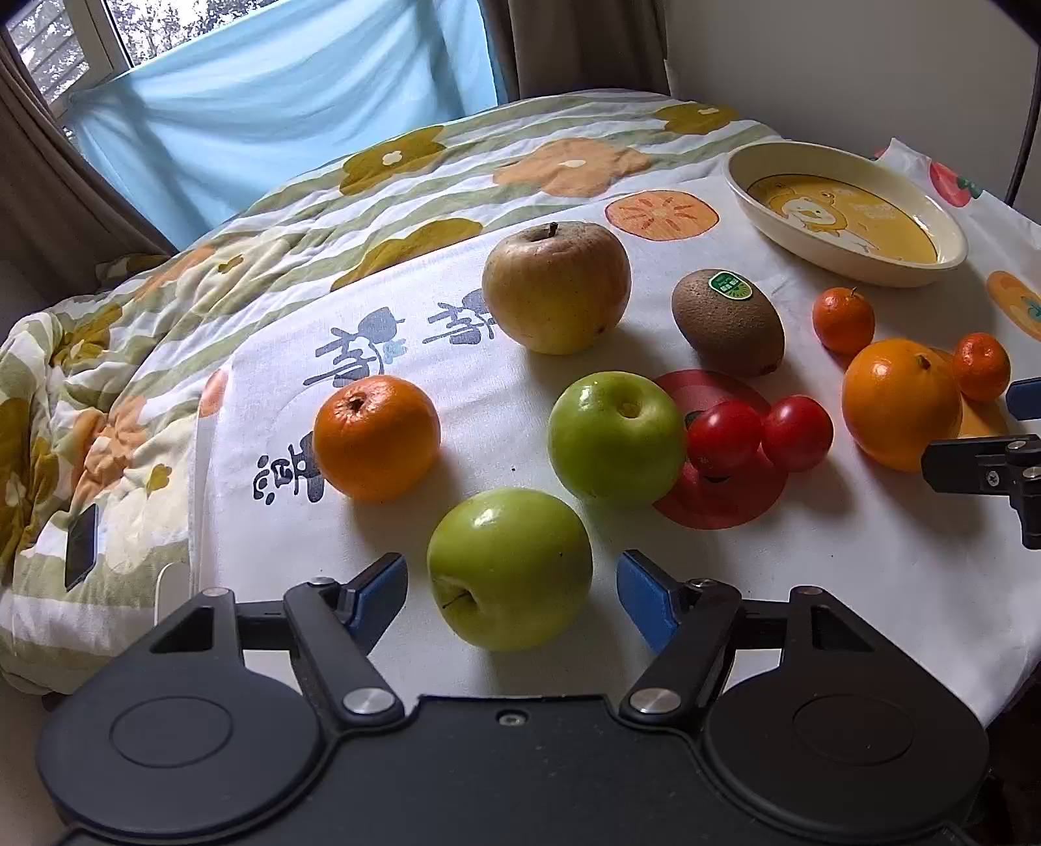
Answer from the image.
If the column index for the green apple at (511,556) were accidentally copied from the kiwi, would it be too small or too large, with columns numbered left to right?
too large
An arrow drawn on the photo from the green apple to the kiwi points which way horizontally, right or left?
right
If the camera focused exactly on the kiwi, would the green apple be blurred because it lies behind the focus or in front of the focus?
in front of the focus
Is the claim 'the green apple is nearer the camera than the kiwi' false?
no
